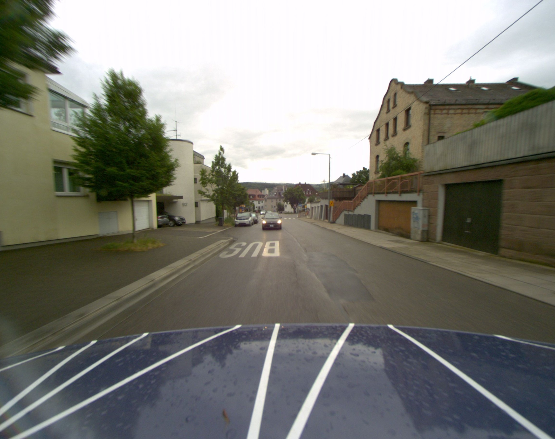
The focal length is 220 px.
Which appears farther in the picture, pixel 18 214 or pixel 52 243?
pixel 52 243

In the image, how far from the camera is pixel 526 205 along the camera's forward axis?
5.80m

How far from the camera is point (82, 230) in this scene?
34.2ft

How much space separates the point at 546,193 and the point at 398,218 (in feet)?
23.5

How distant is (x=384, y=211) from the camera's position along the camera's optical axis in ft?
46.6

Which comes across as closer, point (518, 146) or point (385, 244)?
point (518, 146)

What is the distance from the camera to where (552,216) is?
5266mm

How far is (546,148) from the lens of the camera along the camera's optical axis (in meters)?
5.40

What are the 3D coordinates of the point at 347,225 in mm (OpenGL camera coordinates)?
(6777, -563, -21188)

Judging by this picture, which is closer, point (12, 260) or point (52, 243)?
point (12, 260)

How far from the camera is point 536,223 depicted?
220 inches

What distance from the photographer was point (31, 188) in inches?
324

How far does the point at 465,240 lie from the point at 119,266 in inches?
461

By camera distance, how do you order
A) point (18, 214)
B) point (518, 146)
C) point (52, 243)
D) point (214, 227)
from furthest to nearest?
point (214, 227), point (52, 243), point (18, 214), point (518, 146)

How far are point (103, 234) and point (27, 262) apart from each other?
5.09 metres

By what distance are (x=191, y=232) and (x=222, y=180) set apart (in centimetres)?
762

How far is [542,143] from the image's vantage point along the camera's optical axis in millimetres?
5476

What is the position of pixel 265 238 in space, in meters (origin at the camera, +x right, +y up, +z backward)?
(-0.73, -1.16, -13.77)

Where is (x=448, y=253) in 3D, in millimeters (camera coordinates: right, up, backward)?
(6248, -1223, -8042)

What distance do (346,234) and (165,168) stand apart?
1134cm

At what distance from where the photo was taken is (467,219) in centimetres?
793

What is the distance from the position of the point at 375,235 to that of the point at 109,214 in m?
15.4

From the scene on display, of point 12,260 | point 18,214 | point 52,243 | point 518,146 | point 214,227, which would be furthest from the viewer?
point 214,227
